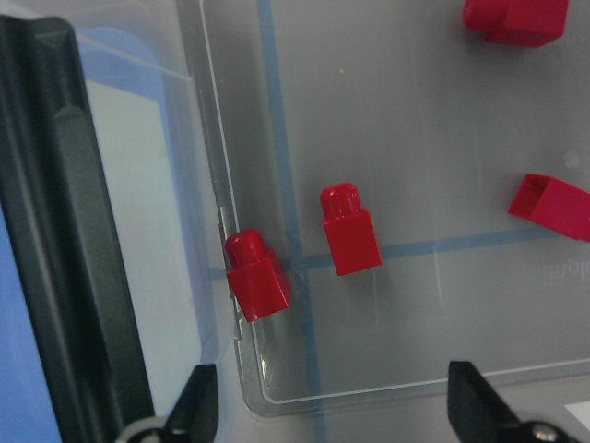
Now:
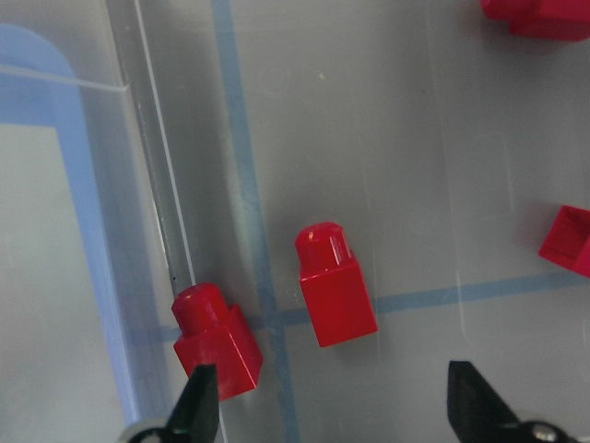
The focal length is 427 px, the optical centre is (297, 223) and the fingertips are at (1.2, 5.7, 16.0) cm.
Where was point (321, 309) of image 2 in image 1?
[339, 245]
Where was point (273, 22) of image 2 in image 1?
[304, 28]
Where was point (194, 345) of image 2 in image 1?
[242, 274]
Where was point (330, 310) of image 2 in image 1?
[346, 246]
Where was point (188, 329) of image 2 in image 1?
[236, 263]
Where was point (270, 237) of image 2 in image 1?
[298, 197]
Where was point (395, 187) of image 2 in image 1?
[395, 159]
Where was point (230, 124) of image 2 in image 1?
[270, 107]
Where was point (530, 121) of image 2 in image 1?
[500, 110]
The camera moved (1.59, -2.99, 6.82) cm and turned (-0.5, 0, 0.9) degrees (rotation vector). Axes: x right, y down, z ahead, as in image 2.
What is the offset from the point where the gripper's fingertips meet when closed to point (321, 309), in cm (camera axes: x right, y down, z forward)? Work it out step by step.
Match in image 1: (339, 245)
Lens distortion: small
Without the rotation = (339, 245) rotated by (0.5, 0, -0.9) degrees = (339, 241)
Disparity in y = 241 − 309 = -68 px
Pixels from centre = 241 − 223 = 18 px
Depth = (focal length × move down − pixels from centre × move ahead) ÷ disparity = (427 × (-2.99) − 18 × 6.82) ÷ (-68) = (-1276.73 − 122.76) ÷ (-68) = -1399.49 ÷ (-68) = 20.6 cm
Right of the camera = (x − centre x) × depth ÷ focal length = (321 − 297) × 20.6 ÷ 427 = 1.2 cm
Down from the camera = (y − centre y) × depth ÷ focal length = (309 − 223) × 20.6 ÷ 427 = 4.1 cm
From the fingertips = (right, down, depth) − fingertips = (1.2, 4.1, 20.6) − (1.2, 5.7, 16.0) = (0.0, -1.6, 4.6) cm
Would the fingertips close on that exact spot? no
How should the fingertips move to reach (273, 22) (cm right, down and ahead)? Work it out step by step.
Match in image 1: (304, 28)
Lens distortion: small
Without the rotation = (304, 28) rotated by (0.5, 0, -0.9) degrees = (301, 23)
Disparity in x = 301 − 273 = 28 px
Pixels from centre = 301 − 297 = 4 px
Depth = (focal length × move right − pixels from centre × move ahead) ÷ disparity = (427 × 1.59 − 4 × 6.82) ÷ 28 = (678.93 − 27.28) ÷ 28 = 651.65 ÷ 28 = 23.3 cm
Right of the camera = (x − centre x) × depth ÷ focal length = (273 − 297) × 23.3 ÷ 427 = -1.3 cm
Down from the camera = (y − centre y) × depth ÷ focal length = (22 − 223) × 23.3 ÷ 427 = -11.0 cm
From the fingertips = (right, down, depth) − fingertips = (-1.3, -11.0, 23.3) − (1.2, 5.7, 16.0) = (-2.5, -16.7, 7.3) cm
Would the fingertips close on that exact spot? no
